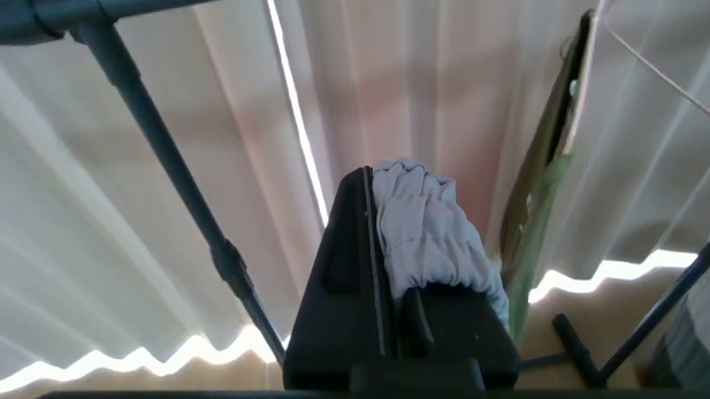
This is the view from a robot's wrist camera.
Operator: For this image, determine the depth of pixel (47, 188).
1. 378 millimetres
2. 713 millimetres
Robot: 2.
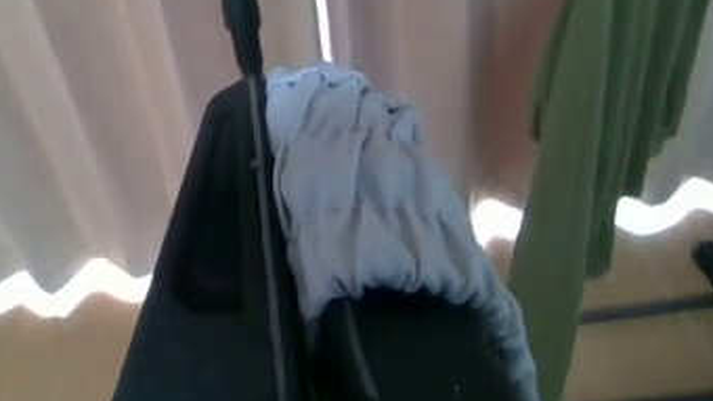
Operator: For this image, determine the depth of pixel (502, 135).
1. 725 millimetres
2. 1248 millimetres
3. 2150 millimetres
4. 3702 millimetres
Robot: 2.
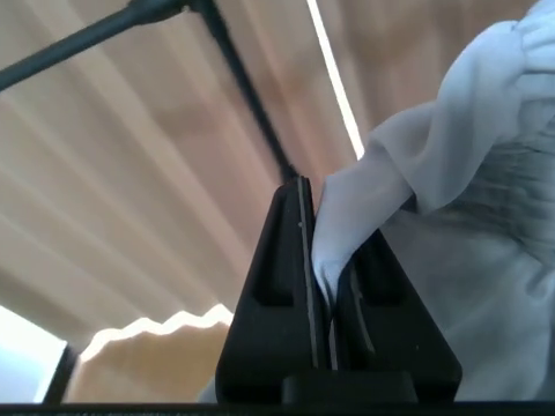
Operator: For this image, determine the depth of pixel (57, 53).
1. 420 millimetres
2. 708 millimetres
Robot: 1.
